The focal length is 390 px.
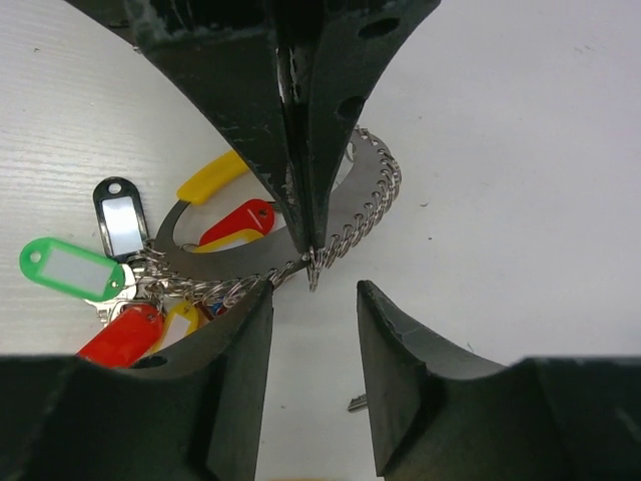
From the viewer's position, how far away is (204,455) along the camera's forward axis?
62 mm

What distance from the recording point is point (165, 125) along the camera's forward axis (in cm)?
21.8

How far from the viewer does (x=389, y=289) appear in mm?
254

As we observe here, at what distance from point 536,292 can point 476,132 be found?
0.430ft

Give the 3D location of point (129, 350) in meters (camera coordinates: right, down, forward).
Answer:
(-0.090, 0.051, 0.184)

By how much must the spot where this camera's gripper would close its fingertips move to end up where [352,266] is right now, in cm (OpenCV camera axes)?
(2.2, -0.2, 9.7)

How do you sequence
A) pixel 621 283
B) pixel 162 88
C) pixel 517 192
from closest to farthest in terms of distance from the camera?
pixel 162 88 < pixel 517 192 < pixel 621 283

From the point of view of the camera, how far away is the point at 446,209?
0.279 metres

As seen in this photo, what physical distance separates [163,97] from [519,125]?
10.58 inches

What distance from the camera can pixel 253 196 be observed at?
229 millimetres

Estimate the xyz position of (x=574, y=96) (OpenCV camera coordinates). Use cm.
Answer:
(22.7, -13.0, 34.5)

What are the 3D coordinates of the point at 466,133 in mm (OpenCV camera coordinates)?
(110, -82, 294)

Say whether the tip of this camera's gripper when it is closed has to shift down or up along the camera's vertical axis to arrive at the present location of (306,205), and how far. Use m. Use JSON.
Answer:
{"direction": "up", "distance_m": 0.029}

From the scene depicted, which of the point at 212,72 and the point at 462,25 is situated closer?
the point at 212,72

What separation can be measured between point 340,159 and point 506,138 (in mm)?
243

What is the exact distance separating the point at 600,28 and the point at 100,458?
0.497 meters

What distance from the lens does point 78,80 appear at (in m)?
0.205

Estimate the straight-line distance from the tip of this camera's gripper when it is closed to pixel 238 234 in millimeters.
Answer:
77

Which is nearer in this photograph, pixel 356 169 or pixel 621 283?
pixel 356 169

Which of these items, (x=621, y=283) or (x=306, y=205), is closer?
(x=306, y=205)

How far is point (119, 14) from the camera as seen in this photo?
0.070 metres

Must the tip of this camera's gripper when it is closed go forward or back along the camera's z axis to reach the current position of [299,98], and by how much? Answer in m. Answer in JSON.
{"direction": "back", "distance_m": 0.056}

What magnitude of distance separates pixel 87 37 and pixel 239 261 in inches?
5.98

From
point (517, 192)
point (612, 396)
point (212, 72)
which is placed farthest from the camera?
point (517, 192)

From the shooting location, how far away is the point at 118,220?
7.96 inches

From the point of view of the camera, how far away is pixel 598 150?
34.8 cm

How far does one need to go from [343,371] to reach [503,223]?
16.7 cm
